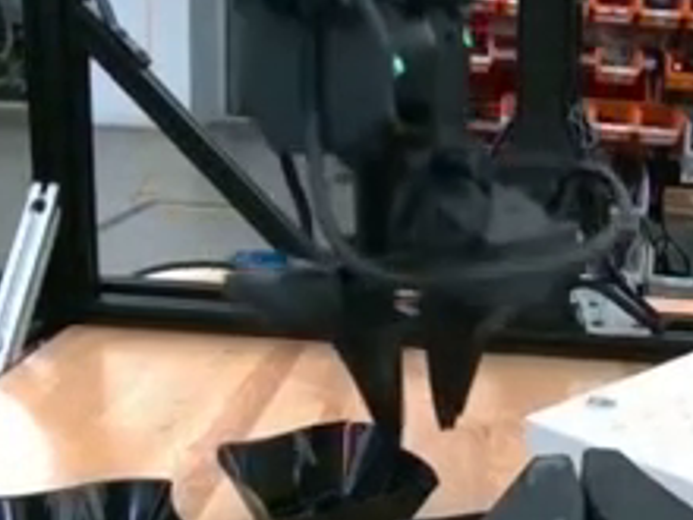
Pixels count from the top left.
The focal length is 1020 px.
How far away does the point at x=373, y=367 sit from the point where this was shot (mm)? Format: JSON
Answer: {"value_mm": 481}
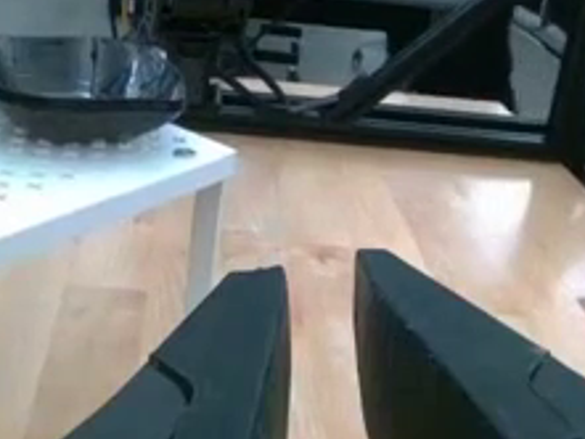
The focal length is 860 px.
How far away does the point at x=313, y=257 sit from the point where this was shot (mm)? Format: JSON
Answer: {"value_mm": 582}
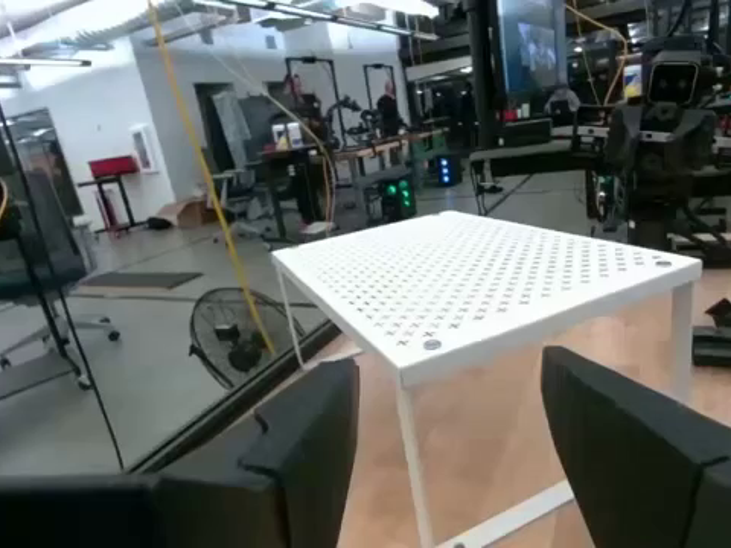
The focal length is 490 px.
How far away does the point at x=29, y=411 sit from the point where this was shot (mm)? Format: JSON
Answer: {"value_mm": 2380}
